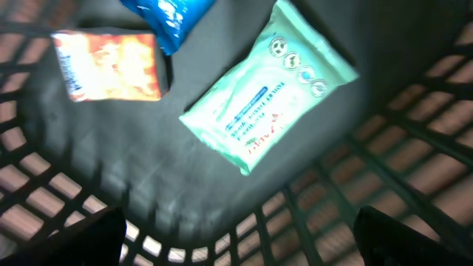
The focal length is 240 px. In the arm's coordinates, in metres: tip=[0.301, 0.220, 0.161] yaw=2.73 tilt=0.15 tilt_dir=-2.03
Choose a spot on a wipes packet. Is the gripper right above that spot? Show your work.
Wipes packet: pixel (293, 70)
Where the gripper would land: (236, 129)
Gap right in the image ≈ 0.046 m
Gap up in the image ≈ 0.052 m
Image right, in the arm's axes = (cos(yaw), sin(yaw)) = (cos(2.73), sin(2.73)) = (-0.916, 0.400)
Image up, in the arm's axes = (-sin(yaw), cos(yaw)) = (-0.400, -0.916)
Move = gap right * image right + gap up * image up = 0.046 * (-0.916, 0.400) + 0.052 * (-0.400, -0.916) = (-0.063, -0.029) m
New position = tip + move = (0.301, 0.220) + (-0.063, -0.029) = (0.238, 0.191) m
Distance to move = sqrt((-0.063)^2 + (-0.029)^2) = 0.069 m
Lined up (within 0.02 m)? 0.069 >= 0.02, so no
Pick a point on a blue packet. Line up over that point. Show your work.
Blue packet: pixel (171, 15)
Where the gripper would land: (236, 129)
Gap right in the image ≈ -0.050 m
Gap up in the image ≈ 0.092 m
Image right, in the arm's axes = (cos(yaw), sin(yaw)) = (cos(2.73), sin(2.73)) = (-0.916, 0.400)
Image up, in the arm's axes = (-sin(yaw), cos(yaw)) = (-0.400, -0.916)
Move = gap right * image right + gap up * image up = -0.050 * (-0.916, 0.400) + 0.092 * (-0.400, -0.916) = (0.009, -0.104) m
New position = tip + move = (0.301, 0.220) + (0.009, -0.104) = (0.310, 0.116) m
Distance to move = sqrt(0.009^2 + (-0.104)^2) = 0.104 m
Lined up before moving (within 0.02 m)? 0.104 >= 0.02, so no
